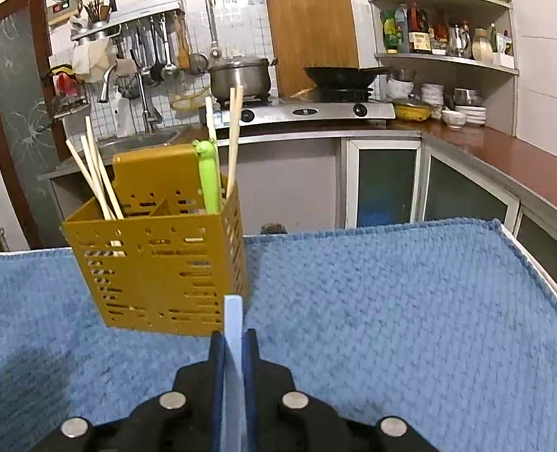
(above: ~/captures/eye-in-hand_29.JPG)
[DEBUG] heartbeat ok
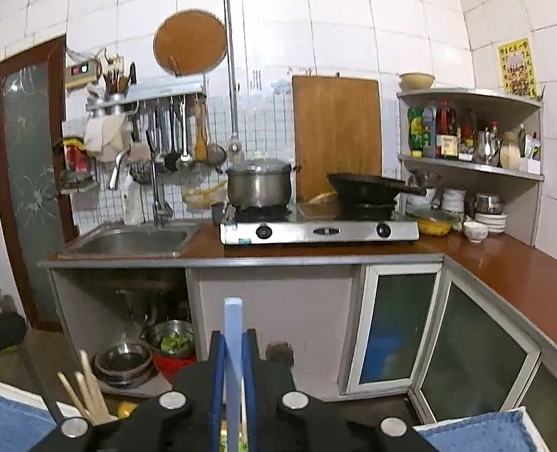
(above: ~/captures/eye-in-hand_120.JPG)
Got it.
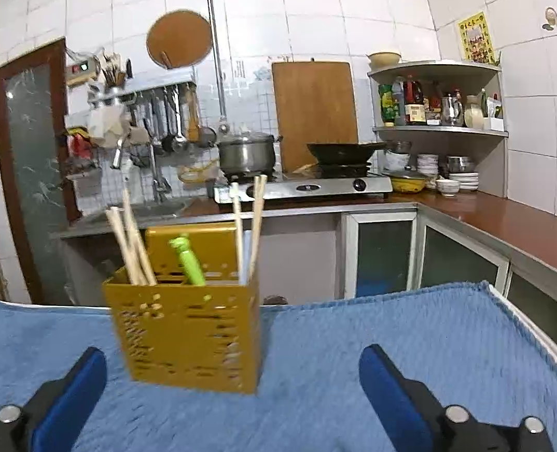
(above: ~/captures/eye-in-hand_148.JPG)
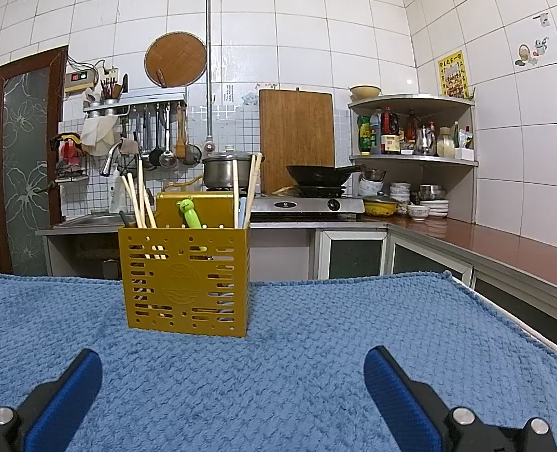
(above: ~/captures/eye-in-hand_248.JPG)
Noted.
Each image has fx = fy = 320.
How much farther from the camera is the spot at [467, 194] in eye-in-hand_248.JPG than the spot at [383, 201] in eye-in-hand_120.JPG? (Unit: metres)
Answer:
0.32 m
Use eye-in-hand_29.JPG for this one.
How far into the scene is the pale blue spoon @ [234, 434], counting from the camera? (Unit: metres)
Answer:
~0.10 m
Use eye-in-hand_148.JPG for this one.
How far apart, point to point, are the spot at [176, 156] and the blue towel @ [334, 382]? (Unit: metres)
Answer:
~1.53 m
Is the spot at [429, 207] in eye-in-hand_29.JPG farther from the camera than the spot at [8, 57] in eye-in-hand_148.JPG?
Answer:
No
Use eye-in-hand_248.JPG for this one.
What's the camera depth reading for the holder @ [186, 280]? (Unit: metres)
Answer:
~0.35 m
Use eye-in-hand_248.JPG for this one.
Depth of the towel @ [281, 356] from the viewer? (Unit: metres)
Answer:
~0.32 m
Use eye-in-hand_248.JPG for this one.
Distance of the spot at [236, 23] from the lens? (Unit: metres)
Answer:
~1.65 m
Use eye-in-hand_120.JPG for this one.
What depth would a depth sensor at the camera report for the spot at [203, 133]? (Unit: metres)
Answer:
~1.40 m
